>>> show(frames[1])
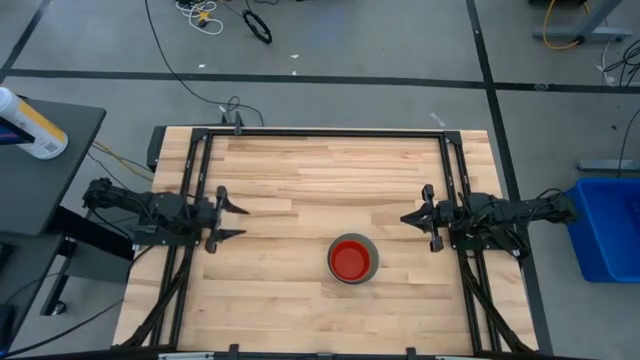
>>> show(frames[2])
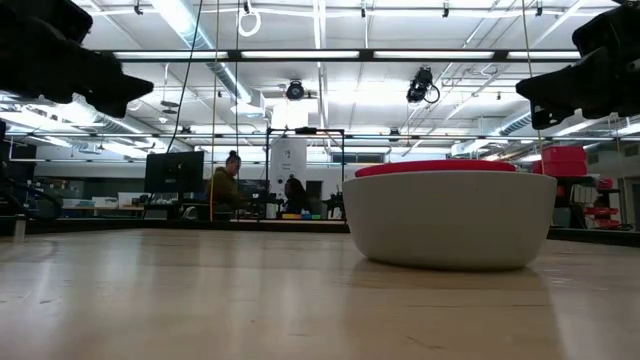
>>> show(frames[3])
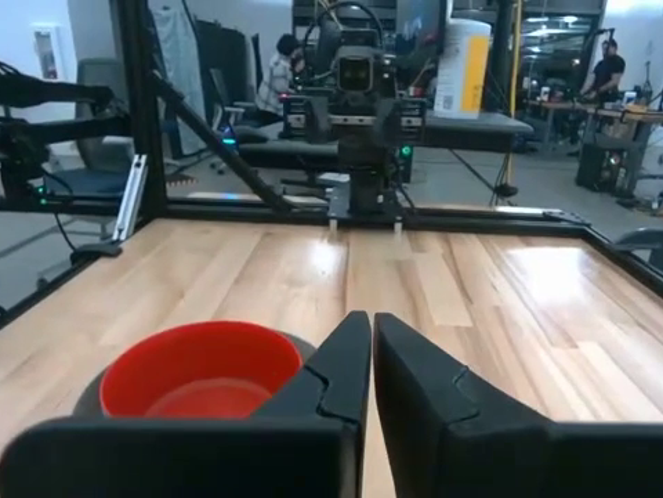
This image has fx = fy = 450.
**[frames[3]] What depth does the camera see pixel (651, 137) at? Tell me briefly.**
Estimated at 371.5 cm.

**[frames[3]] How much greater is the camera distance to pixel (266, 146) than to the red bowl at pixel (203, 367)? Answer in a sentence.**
Depth difference is 84.5 cm.

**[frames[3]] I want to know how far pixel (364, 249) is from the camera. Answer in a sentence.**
It's about 68.0 cm away.

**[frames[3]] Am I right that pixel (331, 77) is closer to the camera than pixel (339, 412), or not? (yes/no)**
No.

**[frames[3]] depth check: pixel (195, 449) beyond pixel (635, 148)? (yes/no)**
No.

